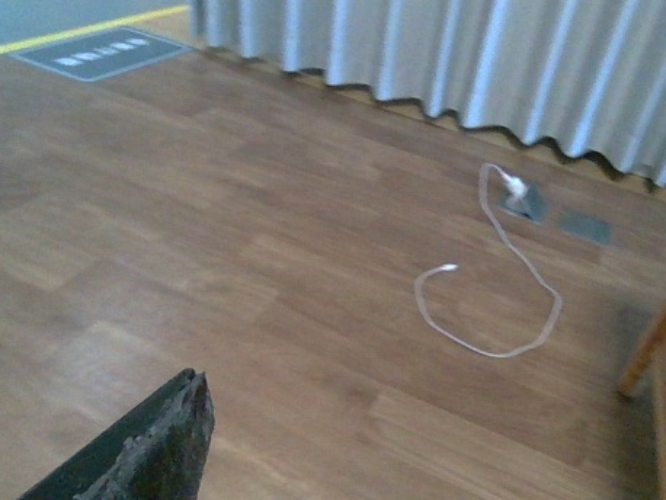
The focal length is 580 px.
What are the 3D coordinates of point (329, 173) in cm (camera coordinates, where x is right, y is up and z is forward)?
(-0.7, 18.6, 143.9)

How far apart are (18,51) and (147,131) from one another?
64.7 cm

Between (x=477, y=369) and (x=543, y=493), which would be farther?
(x=477, y=369)

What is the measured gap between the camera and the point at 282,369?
0.882 meters

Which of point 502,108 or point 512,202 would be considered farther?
point 502,108

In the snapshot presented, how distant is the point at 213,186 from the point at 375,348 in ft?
1.928

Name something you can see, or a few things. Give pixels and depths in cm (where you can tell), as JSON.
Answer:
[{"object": "wooden floor", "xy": [210, 239], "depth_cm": 114.7}, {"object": "long thin white cable", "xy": [527, 262]}]

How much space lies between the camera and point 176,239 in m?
1.135

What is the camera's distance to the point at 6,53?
6.003 ft

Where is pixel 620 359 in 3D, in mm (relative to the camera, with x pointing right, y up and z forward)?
(510, -195, 980)

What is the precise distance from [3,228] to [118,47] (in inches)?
42.24

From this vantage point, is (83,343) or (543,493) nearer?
(543,493)

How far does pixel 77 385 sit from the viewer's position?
32.26 inches

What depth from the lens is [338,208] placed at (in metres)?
1.303

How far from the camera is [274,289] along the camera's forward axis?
1041 millimetres

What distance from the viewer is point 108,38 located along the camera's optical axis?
2.029 m

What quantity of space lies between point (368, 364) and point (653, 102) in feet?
3.733

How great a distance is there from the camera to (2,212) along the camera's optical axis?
114.3 centimetres
